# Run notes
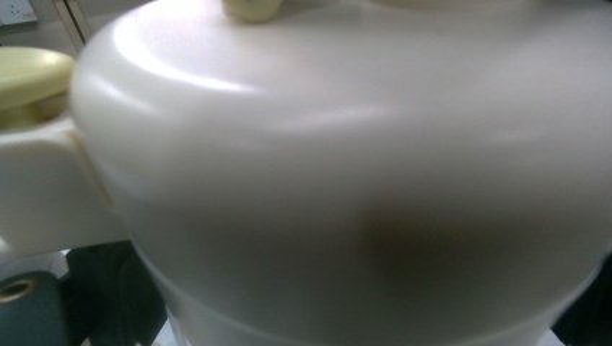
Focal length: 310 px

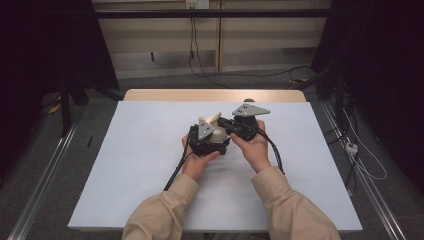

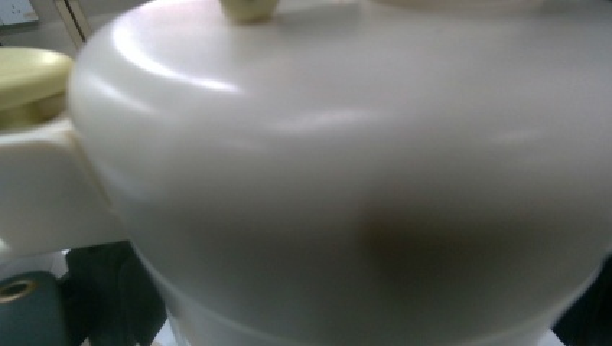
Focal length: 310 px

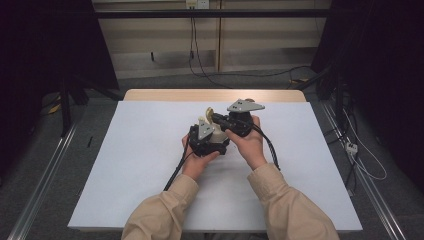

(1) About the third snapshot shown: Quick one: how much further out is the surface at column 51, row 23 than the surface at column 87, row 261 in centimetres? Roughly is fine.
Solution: Approximately 94 centimeters.
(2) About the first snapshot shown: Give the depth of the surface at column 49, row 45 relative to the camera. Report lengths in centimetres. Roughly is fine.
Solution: About 101 centimeters.
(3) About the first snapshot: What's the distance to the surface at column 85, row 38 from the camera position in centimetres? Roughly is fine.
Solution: Its depth is about 107 centimeters.
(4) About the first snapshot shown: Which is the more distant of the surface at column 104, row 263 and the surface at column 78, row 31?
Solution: Looks like the surface at column 78, row 31.
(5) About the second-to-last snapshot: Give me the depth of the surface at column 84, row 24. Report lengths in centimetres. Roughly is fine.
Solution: It's 106 centimeters away.
